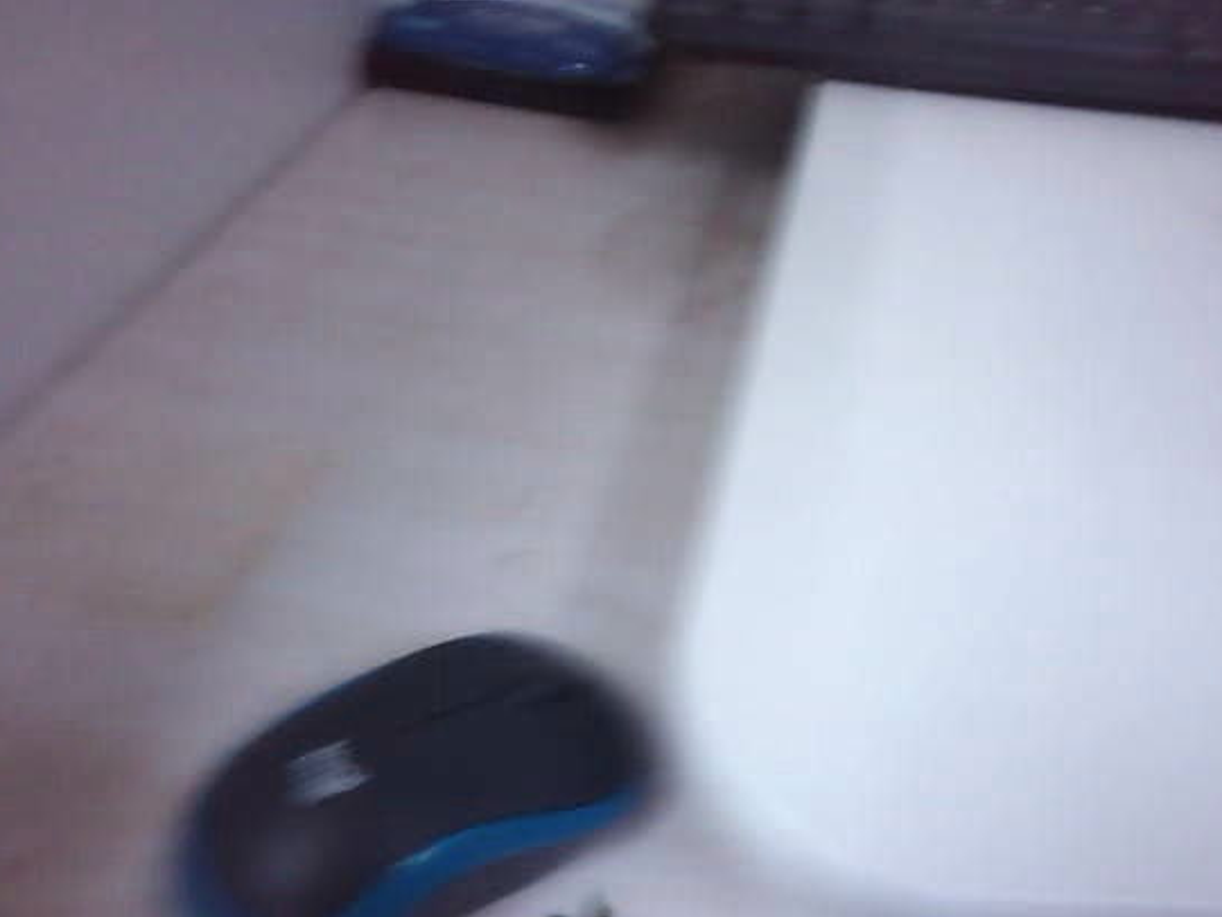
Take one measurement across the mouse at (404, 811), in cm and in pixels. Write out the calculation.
Physical size ~ 5.2 cm
Endpoints: (336, 690), (462, 914)
Size in pixels = sqrt((462 - 336)**2 + (914 - 690)**2) = 257 px
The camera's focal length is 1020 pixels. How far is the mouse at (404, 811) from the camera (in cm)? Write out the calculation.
Distance from the camera = focal length * physical size / size in pixels = 1020 * 5.2 / 257 = 20.6 cm
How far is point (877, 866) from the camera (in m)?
0.167
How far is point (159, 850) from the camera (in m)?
0.213
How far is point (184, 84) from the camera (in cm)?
36.2
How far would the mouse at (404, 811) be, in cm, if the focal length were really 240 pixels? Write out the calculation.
Distance from the camera = focal length * physical size / size in pixels = 240 * 5.2 / 257 = 4.9 cm
